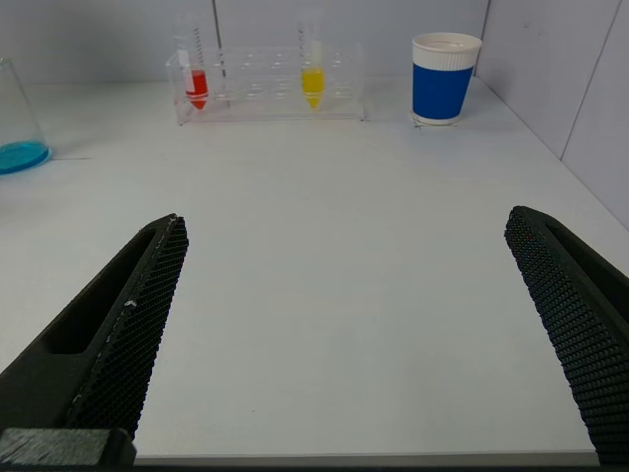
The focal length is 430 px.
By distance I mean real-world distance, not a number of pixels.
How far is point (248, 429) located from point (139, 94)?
57.0cm

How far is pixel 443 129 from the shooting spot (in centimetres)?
51.6

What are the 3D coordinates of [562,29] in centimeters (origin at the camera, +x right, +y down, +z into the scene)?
(25.9, -21.6, 44.5)

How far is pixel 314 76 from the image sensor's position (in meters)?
0.52

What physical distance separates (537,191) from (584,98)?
0.10 meters

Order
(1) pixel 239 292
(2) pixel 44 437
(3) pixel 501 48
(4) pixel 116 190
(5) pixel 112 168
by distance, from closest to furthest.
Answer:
(2) pixel 44 437
(1) pixel 239 292
(4) pixel 116 190
(5) pixel 112 168
(3) pixel 501 48

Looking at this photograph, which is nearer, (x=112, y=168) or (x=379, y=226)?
(x=379, y=226)

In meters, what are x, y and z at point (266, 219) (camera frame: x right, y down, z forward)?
(-0.043, -0.014, 0.376)

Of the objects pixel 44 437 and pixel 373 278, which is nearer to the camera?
pixel 44 437

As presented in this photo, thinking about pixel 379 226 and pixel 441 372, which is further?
pixel 379 226

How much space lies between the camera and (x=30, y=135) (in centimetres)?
45.2

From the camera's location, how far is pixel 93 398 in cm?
7.1

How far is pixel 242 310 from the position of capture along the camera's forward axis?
0.29 meters

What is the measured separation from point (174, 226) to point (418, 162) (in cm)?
37.6

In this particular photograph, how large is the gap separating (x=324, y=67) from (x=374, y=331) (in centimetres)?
37.0

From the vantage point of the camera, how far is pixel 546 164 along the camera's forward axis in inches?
17.62

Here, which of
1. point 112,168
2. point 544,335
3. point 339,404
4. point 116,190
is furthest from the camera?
point 112,168

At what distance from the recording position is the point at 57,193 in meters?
0.42

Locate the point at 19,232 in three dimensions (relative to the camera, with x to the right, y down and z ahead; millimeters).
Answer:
(-258, -3, 369)

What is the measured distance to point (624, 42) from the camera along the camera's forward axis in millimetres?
358

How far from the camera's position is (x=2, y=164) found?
443 millimetres

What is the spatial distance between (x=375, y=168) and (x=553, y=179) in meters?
0.18

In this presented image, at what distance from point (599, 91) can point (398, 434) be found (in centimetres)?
36.4
